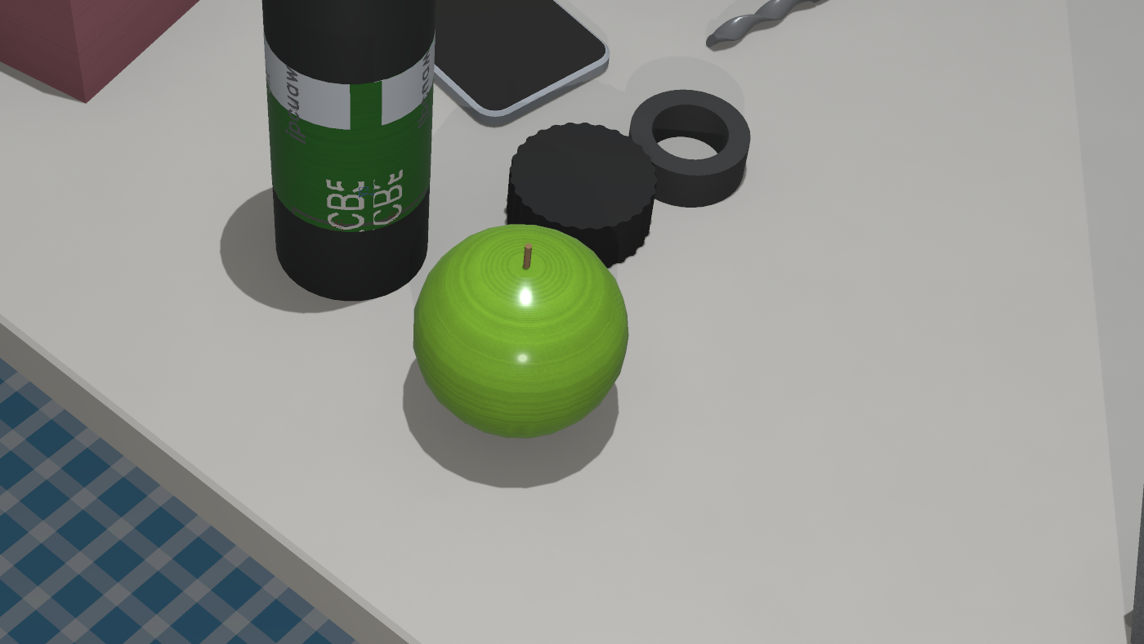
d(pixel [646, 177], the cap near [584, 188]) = 2.6 centimeters
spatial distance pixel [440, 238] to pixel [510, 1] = 13.8 centimeters
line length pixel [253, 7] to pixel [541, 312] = 26.5 centimeters
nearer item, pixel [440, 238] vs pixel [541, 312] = Pixel [541, 312]
